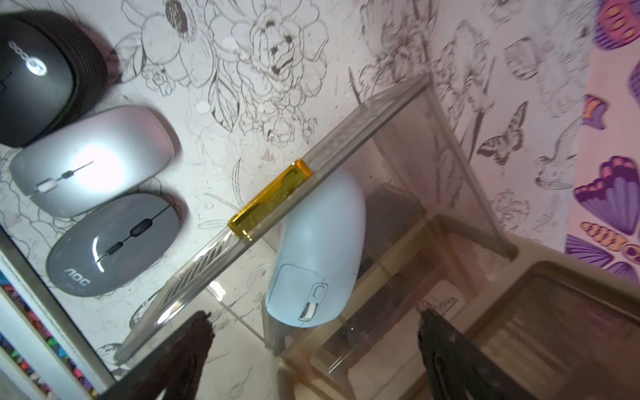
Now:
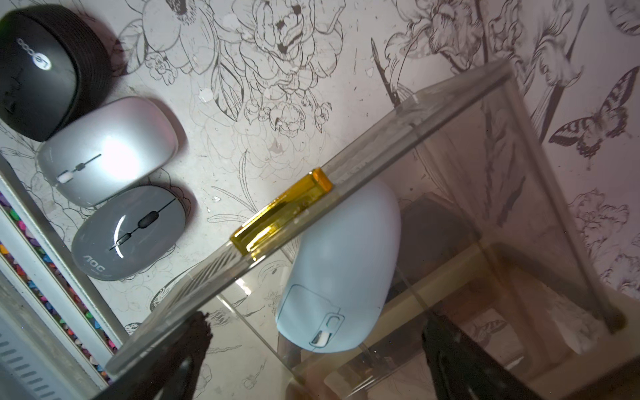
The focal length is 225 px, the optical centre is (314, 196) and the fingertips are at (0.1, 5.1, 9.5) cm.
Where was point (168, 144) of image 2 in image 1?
[164, 152]
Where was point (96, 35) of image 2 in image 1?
[93, 43]
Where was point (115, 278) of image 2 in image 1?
[92, 294]
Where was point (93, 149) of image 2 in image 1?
[84, 156]
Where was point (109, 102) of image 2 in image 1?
[104, 110]
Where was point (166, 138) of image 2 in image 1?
[162, 146]
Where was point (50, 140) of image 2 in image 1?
[30, 147]
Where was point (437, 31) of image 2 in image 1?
[397, 66]
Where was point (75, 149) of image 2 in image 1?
[62, 156]
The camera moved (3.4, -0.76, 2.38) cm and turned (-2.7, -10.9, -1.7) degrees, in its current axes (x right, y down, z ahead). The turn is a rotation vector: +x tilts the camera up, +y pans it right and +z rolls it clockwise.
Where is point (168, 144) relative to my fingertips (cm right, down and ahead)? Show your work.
Same point in image 1: (164, 152)
Lens distortion: small
Without the rotation = (164, 152) rotated by (2.7, 10.9, 1.7) degrees = (220, 142)
Shift in x = 220 - 168 = 52 px
Pixels from centre = 220 - 314 = -94 px
Depth = (focal length * move right - pixels from centre * move ahead) / shift = (225 * 3.4 - (-94) * 2.38) / 52 = (765 - (-223.72)) / 52 = 988.72 / 52 = 19.0 cm
Right of the camera ≈ -12.3 cm
Down from the camera ≈ -4.1 cm
Offset = (right, down, depth) - fingertips = (-12.3, -4.1, 19.0) - (0.1, 5.1, 9.5) = (-12.4, -9.2, 9.5) cm
Is that point where the fingertips would close? no
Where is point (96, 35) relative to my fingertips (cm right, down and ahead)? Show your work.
Same point in image 1: (93, 43)
Lens distortion: small
Without the rotation = (93, 43) rotated by (2.7, 10.9, 1.7) degrees = (163, 46)
Shift in x = 163 - 96 = 67 px
Pixels from centre = 163 - 314 = -151 px
Depth = (focal length * move right - pixels from centre * move ahead) / shift = (225 * 3.4 - (-151) * 2.38) / 67 = (765 - (-359.38)) / 67 = 1124.38 / 67 = 16.8 cm
Right of the camera ≈ -16.3 cm
Down from the camera ≈ -11.3 cm
Offset = (right, down, depth) - fingertips = (-16.3, -11.3, 16.8) - (0.1, 5.1, 9.5) = (-16.4, -16.4, 7.3) cm
Is that point where the fingertips would close? no
